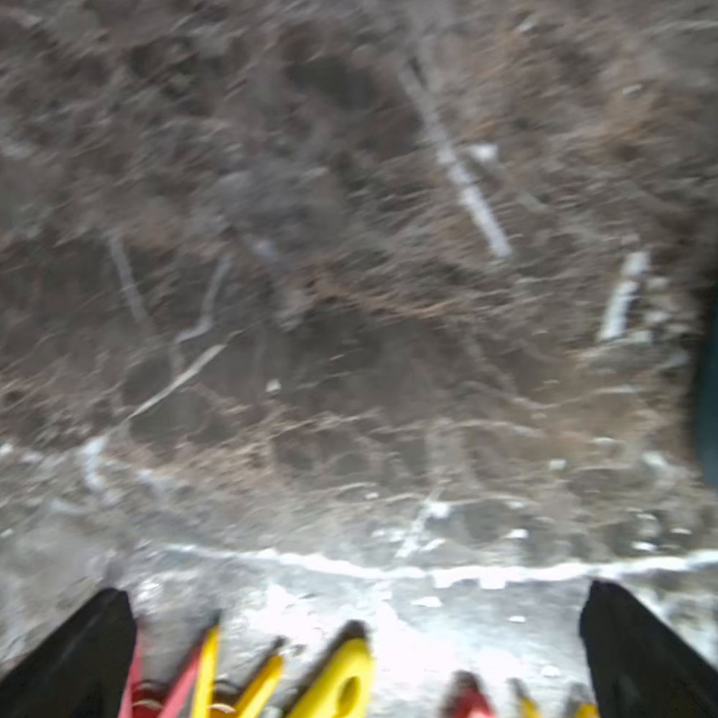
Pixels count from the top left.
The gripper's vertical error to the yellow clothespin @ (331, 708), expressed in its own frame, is 11 cm down.
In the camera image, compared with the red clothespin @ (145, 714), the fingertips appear higher.
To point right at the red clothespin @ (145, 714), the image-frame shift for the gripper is down.
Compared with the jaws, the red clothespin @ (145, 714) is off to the left.
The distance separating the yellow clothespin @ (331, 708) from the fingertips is 12 cm.
